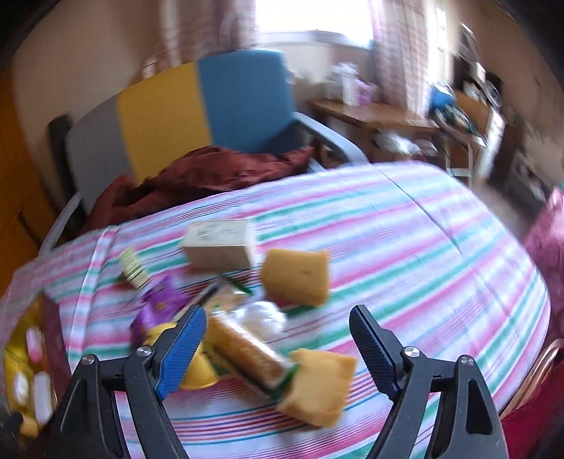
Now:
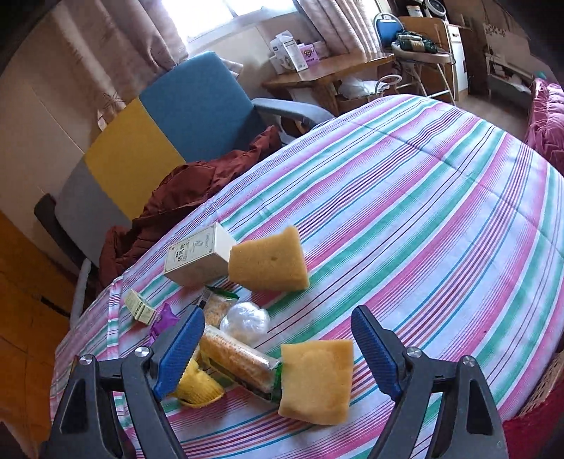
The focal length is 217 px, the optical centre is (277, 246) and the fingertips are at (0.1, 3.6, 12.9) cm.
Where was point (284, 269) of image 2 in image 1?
[312, 285]
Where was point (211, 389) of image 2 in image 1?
[206, 375]
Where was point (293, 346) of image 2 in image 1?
[311, 352]
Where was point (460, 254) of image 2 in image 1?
[445, 318]
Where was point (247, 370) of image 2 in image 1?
[258, 364]
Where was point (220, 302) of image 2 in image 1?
[233, 293]
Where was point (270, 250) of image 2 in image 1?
[304, 264]
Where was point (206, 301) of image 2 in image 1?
[220, 289]
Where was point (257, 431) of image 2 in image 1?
[242, 424]
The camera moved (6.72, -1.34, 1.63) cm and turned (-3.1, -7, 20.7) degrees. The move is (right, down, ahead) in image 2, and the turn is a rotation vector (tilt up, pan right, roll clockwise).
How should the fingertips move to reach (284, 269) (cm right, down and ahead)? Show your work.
Same point in image 1: (312, 285)
Lens distortion: small
With the camera's turn undone = (312, 285) rotated by (3.1, 7, -20.7) degrees = (349, 254)
Shift in x = 349 - 284 = 65 px
Pixels from centre = 349 - 277 = 72 px
Depth = (focal length · move right - pixels from centre · move ahead) / shift = (217 · 6.72 - 72 · 1.63) / 65 = (1458.24 - 117.36) / 65 = 1340.88 / 65 = 20.6 cm
Right of the camera = (x - centre x) · depth / focal length = (284 - 277) · 20.6 / 217 = 0.7 cm
Down from the camera = (y - centre y) · depth / focal length = (269 - 246) · 20.6 / 217 = 2.2 cm
Offset = (right, down, depth) - fingertips = (0.7, 2.2, 20.6) - (0.1, 3.6, 12.9) = (0.6, -1.4, 7.7) cm
Would the fingertips close on that exact spot? no
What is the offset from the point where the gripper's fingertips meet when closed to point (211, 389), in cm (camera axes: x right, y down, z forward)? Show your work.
Same point in image 1: (206, 375)
Lens distortion: too large to triangulate
Depth by eye ≈ 17.4 cm
Right of the camera ≈ -6.5 cm
Down from the camera ≈ 14.2 cm
Offset = (right, down, depth) - fingertips = (-6.5, 14.2, 17.4) - (0.1, 3.6, 12.9) = (-6.6, 10.6, 4.5) cm
Would the fingertips close on that exact spot? no
